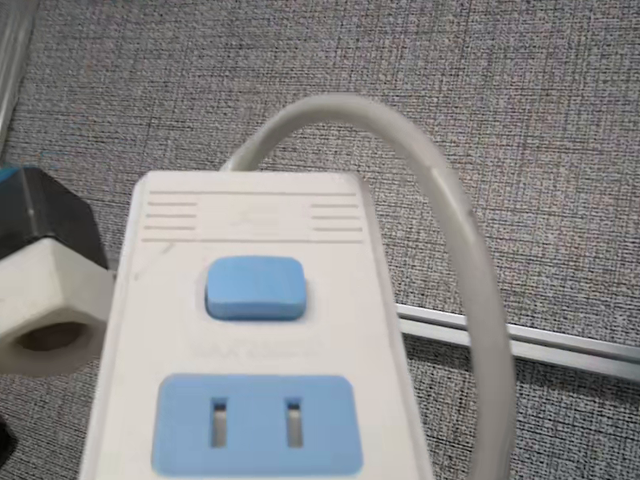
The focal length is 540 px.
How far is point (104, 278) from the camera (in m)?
0.152
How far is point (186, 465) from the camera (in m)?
0.087
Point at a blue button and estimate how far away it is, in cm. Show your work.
Location: (255, 287)
Opposite edges: (206, 288), (305, 288)
Size in pixels = 305 - 206 = 99 px
Actual size ≈ 1.9 cm
Distance from the camera = focal length × actual size / size in pixels = 540 × 1.9 / 99 = 10.4 cm
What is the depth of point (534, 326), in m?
0.555
